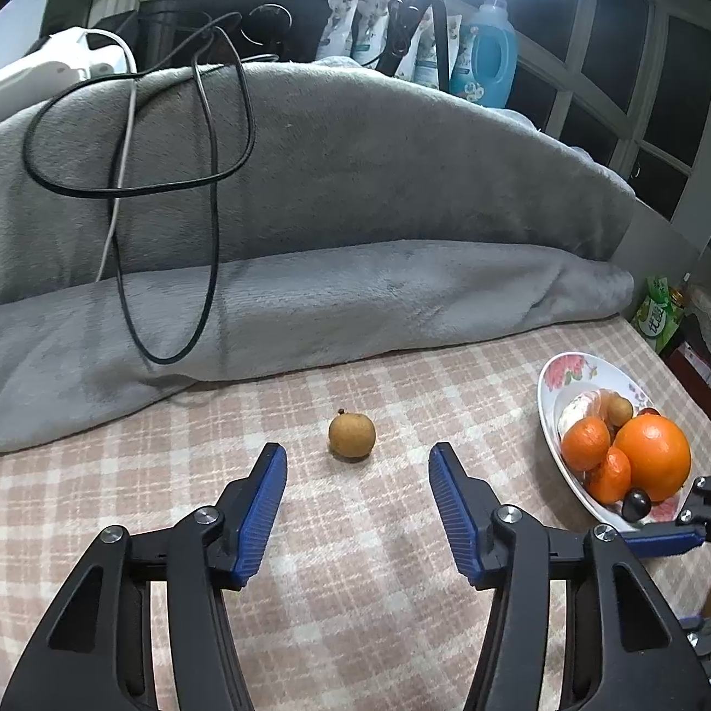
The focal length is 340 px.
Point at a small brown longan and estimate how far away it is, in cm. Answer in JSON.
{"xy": [351, 435], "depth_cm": 18.3}
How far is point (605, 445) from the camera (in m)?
0.169
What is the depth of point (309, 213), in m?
0.212
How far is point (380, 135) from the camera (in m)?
0.186
